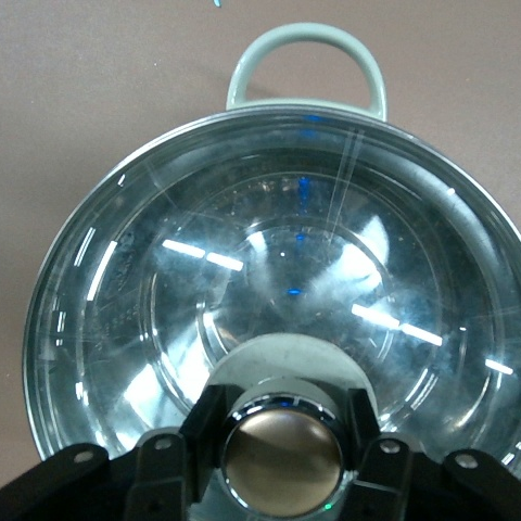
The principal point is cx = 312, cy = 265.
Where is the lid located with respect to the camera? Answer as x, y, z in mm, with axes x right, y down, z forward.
(-17, 5, 284)
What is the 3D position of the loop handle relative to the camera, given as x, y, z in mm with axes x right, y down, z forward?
(-5, -141, 292)
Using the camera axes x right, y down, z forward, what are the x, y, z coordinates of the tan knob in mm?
(-9, 62, 134)
